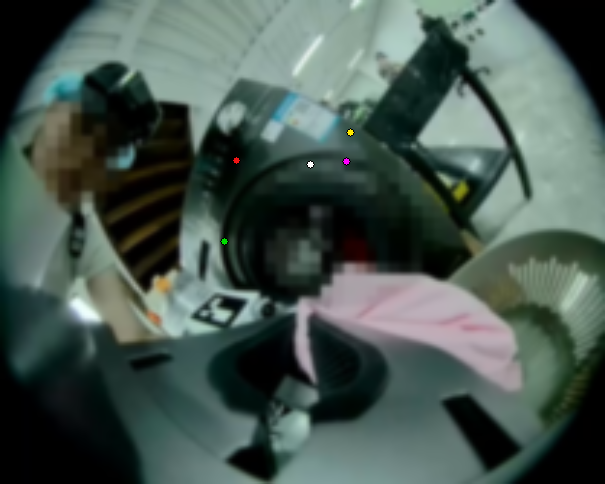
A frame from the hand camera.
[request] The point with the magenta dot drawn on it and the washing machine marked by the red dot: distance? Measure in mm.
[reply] 211 mm
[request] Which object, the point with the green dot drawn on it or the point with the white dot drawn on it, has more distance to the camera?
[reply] the point with the green dot drawn on it
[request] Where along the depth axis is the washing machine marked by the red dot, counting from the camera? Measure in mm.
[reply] 243 mm
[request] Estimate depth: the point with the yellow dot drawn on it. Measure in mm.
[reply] 211 mm
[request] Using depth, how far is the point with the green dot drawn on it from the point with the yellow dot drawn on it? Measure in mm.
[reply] 358 mm
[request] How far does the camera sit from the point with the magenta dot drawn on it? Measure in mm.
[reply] 232 mm
